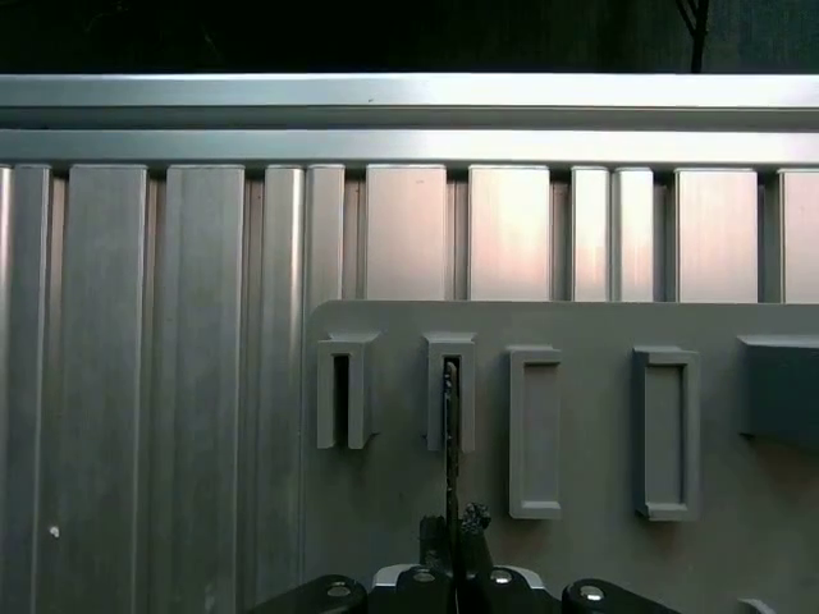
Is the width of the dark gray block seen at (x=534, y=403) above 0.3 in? yep
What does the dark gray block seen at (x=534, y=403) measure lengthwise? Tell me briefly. It measures roughly 2.3 in.
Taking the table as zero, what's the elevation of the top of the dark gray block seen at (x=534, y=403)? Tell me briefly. Its top is 0.7 in up.
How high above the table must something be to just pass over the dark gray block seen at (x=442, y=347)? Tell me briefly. It reaches 1.0 in.
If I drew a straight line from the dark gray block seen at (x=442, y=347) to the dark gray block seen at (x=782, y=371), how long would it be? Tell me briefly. Around 4.4 in, point to point.
